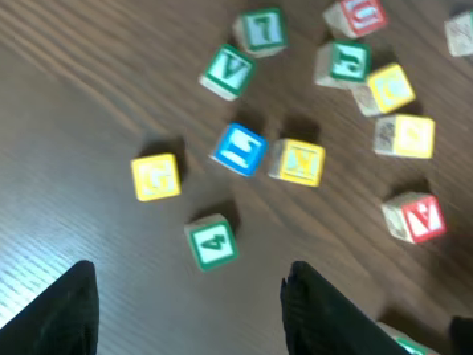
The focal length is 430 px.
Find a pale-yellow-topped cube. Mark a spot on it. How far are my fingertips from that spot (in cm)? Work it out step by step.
Where the fingertips would meet: pixel (182, 286), depth ≈ 9.5 cm
Pale-yellow-topped cube: pixel (388, 82), depth ≈ 32.7 cm
Forward = object depth - fingertip depth = 32.7 - 9.5 = 23.2 cm
Right of the fingertips ≈ 15.4 cm
Down from the fingertips ≈ -7.3 cm
Total distance = sqrt(forward^2 + right^2 + down^2) = sqrt(23.2^2 + 15.4^2 + (-7.3)^2) = 28.8 cm
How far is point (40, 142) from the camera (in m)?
0.335
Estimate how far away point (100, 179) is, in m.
0.337
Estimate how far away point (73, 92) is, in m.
0.339
